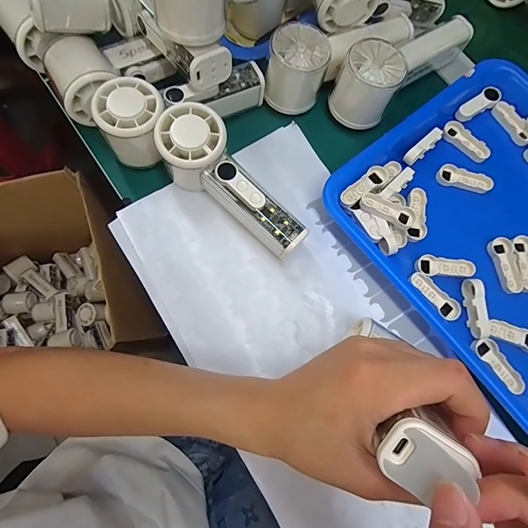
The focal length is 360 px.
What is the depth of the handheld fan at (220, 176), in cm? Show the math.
Edges: (166, 109), (280, 258)
Actual size: about 16.3 cm
Size in the image = sqrt((280 - 166)^2 + (258 - 109)^2) = 188 px
Depth = focal length * actual size / size in the image = 360 * 16.3 / 188 = 31.2 cm
